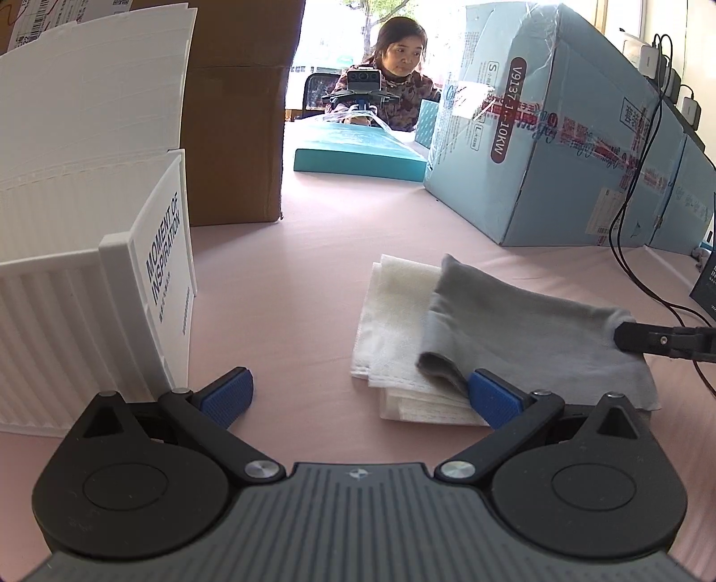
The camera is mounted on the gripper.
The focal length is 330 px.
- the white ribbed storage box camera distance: 3.0 inches.
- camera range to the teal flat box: 17.9 inches.
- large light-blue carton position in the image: x=560, y=134
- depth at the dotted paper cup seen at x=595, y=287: Not found.
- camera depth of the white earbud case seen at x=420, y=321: White earbud case not found.
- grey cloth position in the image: x=528, y=331
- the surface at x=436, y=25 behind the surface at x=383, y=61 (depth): 53.0 inches.
